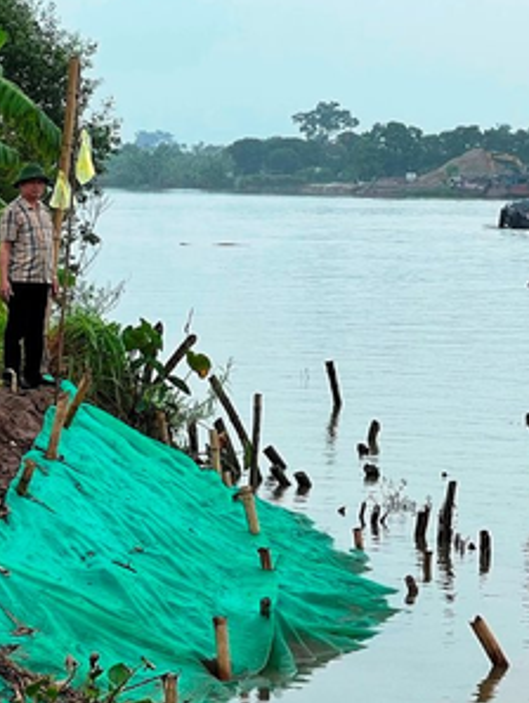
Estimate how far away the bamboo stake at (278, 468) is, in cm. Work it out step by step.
Edges: (269, 445), (286, 486)
Real size ≈ 42.4 cm
Size in the image = sqrt((286 - 269)^2 + (486 - 445)^2) = 44 px
Focal length ≈ 2080 px
Distance = focal length * real size / size in the image = 2080 * 42.4 / 44 = 2004.4 cm
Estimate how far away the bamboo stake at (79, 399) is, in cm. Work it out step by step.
Edges: (89, 372), (66, 427)
Real size ≈ 39.0 cm
Size in the image = sqrt((89 - 66)^2 + (427 - 372)^2) = 60 px
Distance = focal length * real size / size in the image = 2080 * 39.0 / 60 = 1352.0 cm
